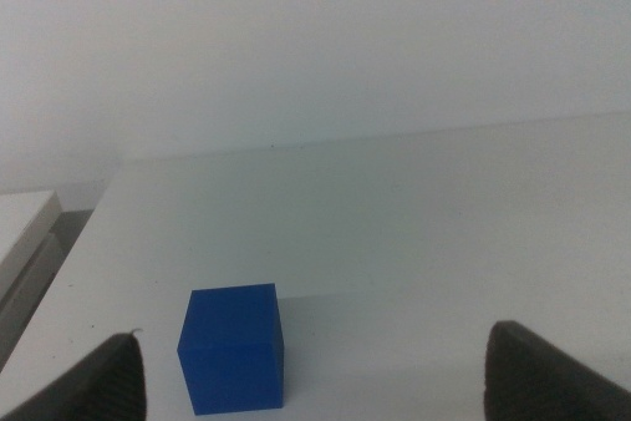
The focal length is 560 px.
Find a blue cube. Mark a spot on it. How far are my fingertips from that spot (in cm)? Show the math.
Where the fingertips would meet: pixel (314, 371), depth: about 11.9 cm
Blue cube: pixel (230, 354), depth: about 28.9 cm
Ahead = object depth - fingertip depth = 28.9 - 11.9 = 17.0 cm
Right of the fingertips: about -3.7 cm
Down from the fingertips: about 3.5 cm
Total distance = sqrt(ahead^2 + right^2 + down^2) = sqrt(17.0^2 + (-3.7)^2 + 3.5^2) = 17.7 cm
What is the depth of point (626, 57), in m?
0.579
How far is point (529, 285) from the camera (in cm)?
38.3
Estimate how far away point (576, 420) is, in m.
0.085
